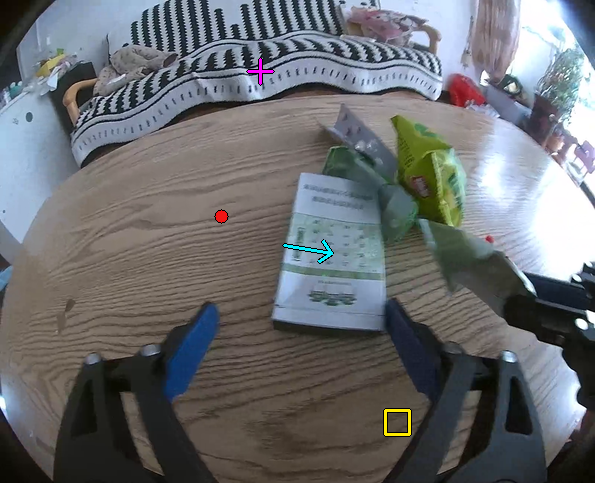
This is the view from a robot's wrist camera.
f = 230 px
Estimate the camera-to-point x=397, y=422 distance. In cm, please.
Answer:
Roughly 8.2 cm.
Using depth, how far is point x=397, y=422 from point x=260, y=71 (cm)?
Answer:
roughly 85.1 cm
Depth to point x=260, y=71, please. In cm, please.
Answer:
The depth is 59.6 cm.
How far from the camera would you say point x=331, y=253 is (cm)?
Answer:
Point x=331, y=253 sits about 12.4 cm away.
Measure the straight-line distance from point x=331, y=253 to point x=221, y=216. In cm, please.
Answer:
Just about 9.0 cm.
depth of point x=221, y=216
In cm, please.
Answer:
Point x=221, y=216 sits about 16.4 cm away.
